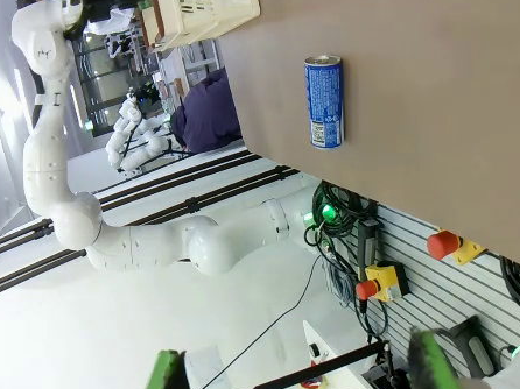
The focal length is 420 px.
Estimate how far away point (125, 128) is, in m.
2.85
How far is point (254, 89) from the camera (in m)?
0.96
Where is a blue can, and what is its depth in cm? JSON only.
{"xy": [322, 69], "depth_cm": 54.8}
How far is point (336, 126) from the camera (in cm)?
60.5
